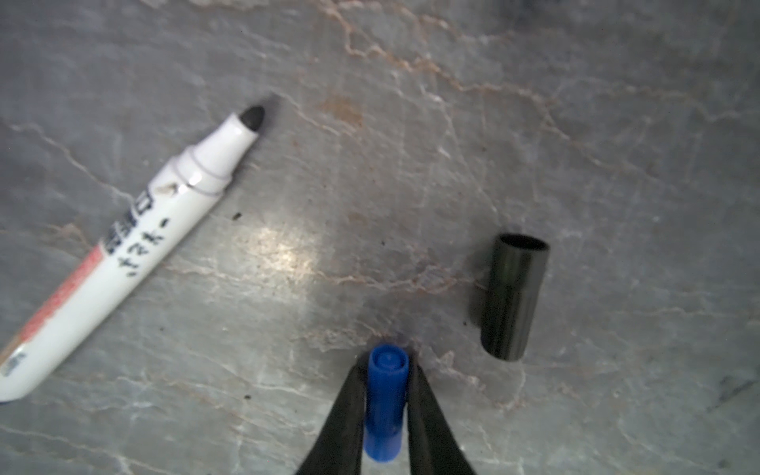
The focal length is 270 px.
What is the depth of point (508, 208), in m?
0.079
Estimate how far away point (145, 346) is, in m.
0.092
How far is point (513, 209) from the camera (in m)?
0.079
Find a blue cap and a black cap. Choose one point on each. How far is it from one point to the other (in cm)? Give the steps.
Blue cap: pixel (386, 407), depth ≈ 8.5 cm
Black cap: pixel (513, 296), depth ≈ 7.4 cm
Difference in the image plane ≈ 5.0 cm
Depth difference = 8.5 - 7.4 = 1.1 cm
Distance = √(difference in the image plane² + depth difference²) = √(5.0² + 1.1²) = 5.1 cm
